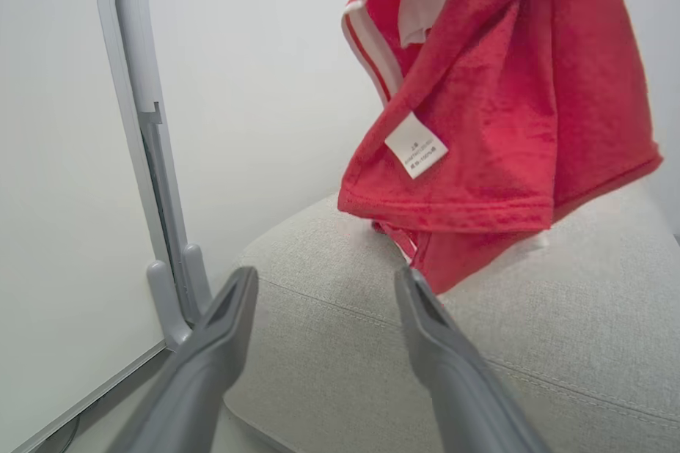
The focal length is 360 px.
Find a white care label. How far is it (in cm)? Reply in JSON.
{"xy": [417, 148], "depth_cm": 20.1}
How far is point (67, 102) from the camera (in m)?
0.460
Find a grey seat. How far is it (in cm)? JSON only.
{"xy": [584, 315], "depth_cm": 31.5}
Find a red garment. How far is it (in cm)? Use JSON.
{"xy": [518, 82], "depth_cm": 18.0}
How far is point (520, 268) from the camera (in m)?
0.373
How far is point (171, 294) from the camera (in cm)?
68.4
